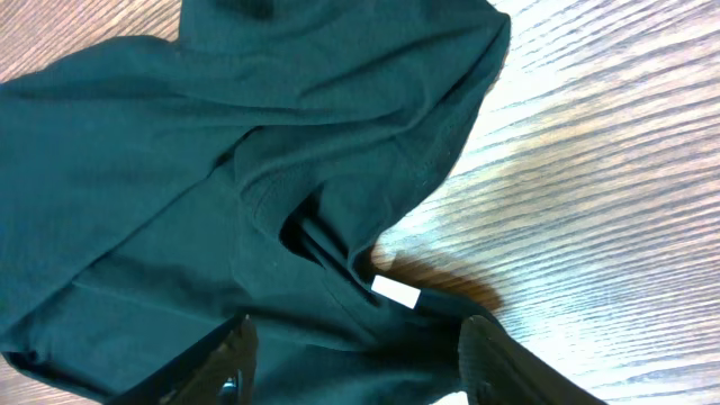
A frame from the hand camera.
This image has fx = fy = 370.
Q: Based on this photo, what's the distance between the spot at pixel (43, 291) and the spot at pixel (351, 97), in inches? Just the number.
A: 13.3
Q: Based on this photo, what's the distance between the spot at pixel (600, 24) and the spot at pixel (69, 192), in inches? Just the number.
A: 14.9
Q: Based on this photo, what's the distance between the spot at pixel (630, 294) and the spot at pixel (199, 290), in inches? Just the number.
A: 11.1
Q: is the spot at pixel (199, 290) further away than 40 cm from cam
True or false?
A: False
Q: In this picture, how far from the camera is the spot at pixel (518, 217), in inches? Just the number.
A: 7.9
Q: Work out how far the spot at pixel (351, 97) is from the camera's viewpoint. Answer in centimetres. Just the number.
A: 20.5
